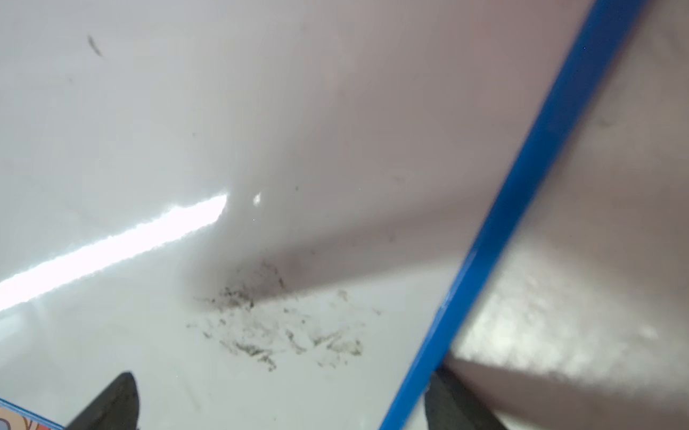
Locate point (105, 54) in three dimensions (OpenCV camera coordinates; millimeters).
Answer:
(-56, -35, 74)

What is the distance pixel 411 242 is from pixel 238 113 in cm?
4.8

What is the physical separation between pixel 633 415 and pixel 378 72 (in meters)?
0.074

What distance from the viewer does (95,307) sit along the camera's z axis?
0.389 ft

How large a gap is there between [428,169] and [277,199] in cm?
3.5

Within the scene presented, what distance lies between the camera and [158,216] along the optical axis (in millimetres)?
93

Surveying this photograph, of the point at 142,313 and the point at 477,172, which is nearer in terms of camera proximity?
the point at 477,172

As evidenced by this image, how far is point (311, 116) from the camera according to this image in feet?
0.245

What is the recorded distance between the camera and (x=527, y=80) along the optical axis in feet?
0.214

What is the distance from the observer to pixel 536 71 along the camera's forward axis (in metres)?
0.065

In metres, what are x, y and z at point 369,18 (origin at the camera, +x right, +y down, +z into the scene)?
(0.004, -0.033, 0.064)

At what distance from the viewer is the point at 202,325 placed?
11.4 cm

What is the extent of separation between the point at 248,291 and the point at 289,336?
0.060ft

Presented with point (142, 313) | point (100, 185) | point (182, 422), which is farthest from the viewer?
point (182, 422)

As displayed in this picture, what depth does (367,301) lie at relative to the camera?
0.097m

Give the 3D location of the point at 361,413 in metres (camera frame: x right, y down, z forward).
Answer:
(0.004, 0.057, 0.118)

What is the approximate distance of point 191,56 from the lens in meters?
0.071

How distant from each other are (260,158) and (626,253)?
7.1 cm

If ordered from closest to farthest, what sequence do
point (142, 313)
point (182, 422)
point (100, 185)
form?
point (100, 185)
point (142, 313)
point (182, 422)

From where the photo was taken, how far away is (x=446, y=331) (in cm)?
9.8

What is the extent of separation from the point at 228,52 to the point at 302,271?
54mm

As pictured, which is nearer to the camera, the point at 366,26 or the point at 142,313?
the point at 366,26
